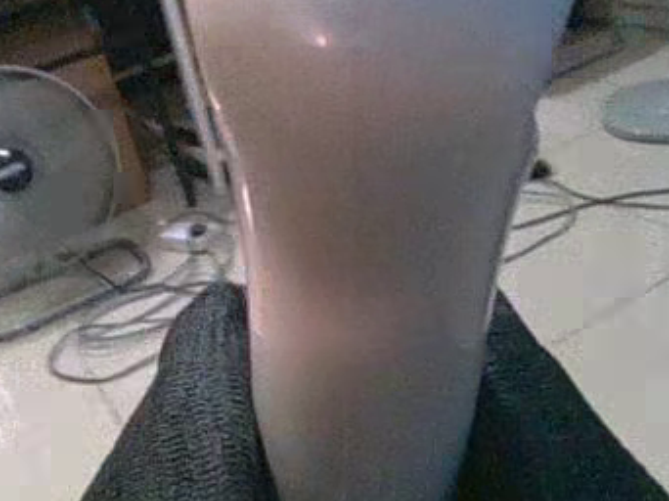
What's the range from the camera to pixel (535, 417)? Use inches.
2.7 in.

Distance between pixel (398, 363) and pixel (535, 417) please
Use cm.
About 1.7 cm apart.

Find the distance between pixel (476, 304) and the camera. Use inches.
Its depth is about 2.4 in.

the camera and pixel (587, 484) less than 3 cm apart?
No

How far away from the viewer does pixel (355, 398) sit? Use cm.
Its depth is about 6.1 cm.

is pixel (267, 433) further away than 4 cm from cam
Yes

